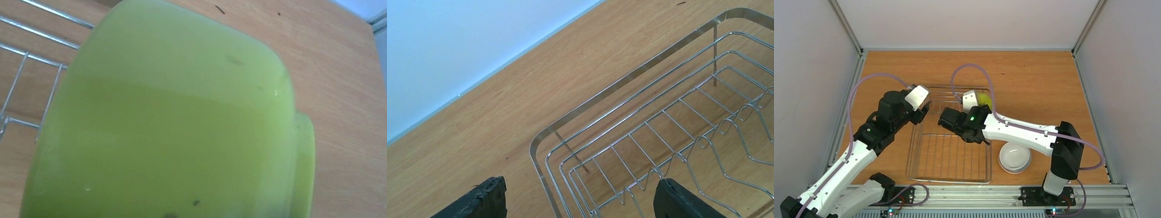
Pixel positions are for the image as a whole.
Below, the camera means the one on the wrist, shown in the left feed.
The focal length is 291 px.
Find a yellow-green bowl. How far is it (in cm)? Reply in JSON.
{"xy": [164, 163], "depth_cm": 5.5}
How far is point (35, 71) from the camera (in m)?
0.28
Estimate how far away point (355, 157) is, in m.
0.44
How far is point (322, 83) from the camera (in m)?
0.47
